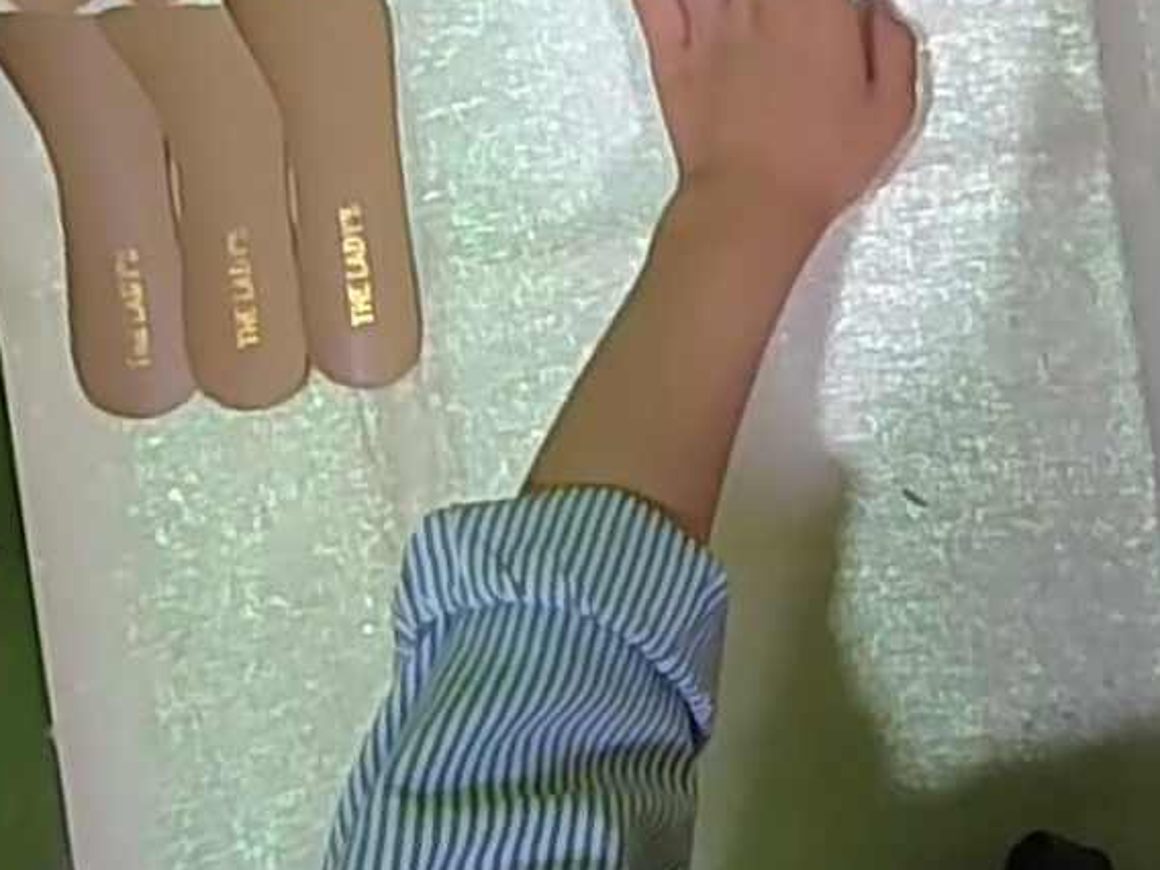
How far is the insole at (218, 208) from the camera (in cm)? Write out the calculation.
Opposite edges: (171, 7), (276, 406)
Real span: about 15.7 cm
Apparent span = sqrt((276 - 171)^2 + (406 - 7)^2) = 413 px
Focal length: about 1540 px
Distance from the camera = focal length * real span / apparent span = 1540 * 15.7 / 413 = 58.5 cm
